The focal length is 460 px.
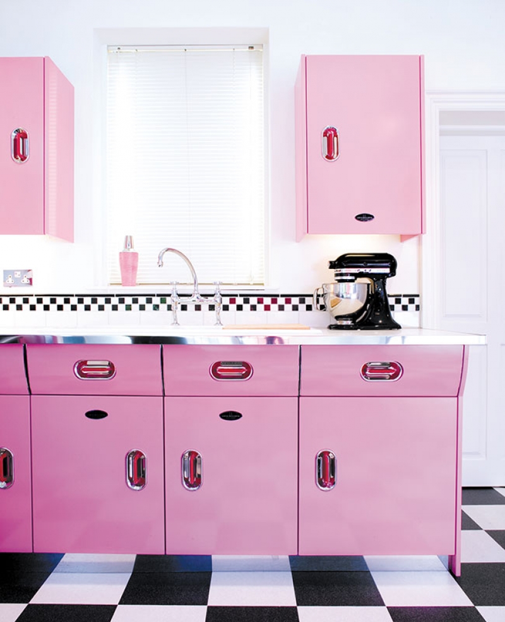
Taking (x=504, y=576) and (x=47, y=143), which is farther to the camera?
(x=47, y=143)

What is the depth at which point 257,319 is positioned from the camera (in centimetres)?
240

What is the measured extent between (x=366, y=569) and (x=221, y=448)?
76 centimetres

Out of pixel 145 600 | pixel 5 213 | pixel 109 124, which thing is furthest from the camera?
pixel 109 124

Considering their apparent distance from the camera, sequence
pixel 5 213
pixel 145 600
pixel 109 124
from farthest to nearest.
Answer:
pixel 109 124 > pixel 5 213 > pixel 145 600

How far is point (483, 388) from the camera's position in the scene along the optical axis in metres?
2.63

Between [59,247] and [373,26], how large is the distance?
78.4 inches

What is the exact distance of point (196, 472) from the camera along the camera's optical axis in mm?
1735

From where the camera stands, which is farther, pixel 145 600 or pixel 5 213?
pixel 5 213

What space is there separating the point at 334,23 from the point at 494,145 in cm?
111

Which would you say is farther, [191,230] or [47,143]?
[191,230]

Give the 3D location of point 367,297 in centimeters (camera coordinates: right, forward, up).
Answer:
(53, 215, 6)

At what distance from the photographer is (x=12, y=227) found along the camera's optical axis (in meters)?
2.12

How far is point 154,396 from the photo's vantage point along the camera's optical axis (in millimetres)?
1732

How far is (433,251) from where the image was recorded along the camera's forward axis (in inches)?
94.2

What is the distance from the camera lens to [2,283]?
2406 mm

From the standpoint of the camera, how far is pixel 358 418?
5.68 feet

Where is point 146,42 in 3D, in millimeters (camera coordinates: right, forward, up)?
(-572, 2484, 1443)

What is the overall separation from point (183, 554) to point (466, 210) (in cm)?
227

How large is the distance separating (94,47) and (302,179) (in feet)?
4.36

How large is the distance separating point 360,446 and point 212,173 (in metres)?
1.60

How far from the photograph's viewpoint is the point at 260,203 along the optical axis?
2529 millimetres

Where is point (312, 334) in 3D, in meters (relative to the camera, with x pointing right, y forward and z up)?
(0.23, 1.73, -0.09)
